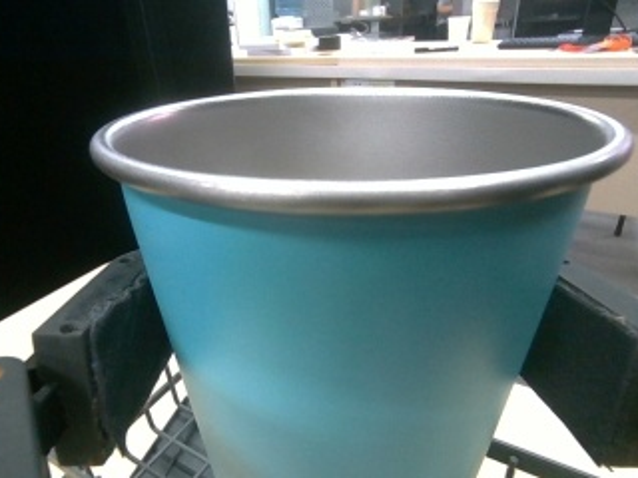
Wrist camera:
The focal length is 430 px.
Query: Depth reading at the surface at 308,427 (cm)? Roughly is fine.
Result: About 6 centimetres.
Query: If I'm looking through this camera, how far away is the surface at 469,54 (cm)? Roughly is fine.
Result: The camera is 132 centimetres from the surface at 469,54.
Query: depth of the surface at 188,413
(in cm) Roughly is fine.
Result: 27 centimetres from the camera.
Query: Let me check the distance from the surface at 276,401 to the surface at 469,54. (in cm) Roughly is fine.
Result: Roughly 146 centimetres.
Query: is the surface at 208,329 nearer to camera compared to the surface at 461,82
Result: yes
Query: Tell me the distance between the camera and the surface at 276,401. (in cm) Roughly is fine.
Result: It's roughly 6 centimetres from the lens.
